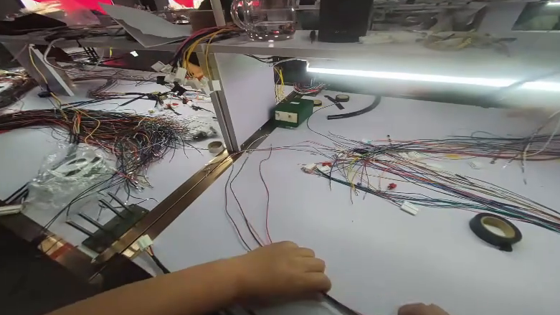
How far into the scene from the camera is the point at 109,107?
872 mm

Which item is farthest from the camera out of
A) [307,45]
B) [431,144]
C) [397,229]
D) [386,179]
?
[431,144]

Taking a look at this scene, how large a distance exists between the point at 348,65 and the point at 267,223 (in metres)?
0.390

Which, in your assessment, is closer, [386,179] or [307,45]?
[307,45]

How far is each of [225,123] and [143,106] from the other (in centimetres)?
54.9

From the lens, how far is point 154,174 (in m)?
0.571

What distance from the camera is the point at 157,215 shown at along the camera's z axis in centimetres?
48.8

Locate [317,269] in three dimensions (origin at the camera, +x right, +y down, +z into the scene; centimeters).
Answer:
(5.0, 19.0, 35.8)

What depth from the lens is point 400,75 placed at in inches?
11.85

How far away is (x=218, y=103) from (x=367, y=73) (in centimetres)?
31.6

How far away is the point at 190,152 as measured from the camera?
0.620 meters

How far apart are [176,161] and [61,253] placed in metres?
0.275

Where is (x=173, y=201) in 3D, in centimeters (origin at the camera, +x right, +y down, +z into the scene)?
(-21.9, 11.4, 50.5)

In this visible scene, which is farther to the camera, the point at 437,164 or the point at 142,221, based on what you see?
the point at 437,164

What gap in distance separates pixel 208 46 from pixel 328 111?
517 millimetres

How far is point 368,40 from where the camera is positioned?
305 mm

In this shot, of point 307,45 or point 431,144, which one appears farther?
point 431,144

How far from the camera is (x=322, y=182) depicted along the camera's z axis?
1.707 feet

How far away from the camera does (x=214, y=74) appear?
16.09 inches

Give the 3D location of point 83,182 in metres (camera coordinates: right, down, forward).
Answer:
(-0.414, 0.066, 0.503)

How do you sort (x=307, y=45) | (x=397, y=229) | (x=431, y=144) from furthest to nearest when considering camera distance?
1. (x=431, y=144)
2. (x=397, y=229)
3. (x=307, y=45)

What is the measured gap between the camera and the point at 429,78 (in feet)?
0.942

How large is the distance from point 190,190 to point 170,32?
44.6 cm
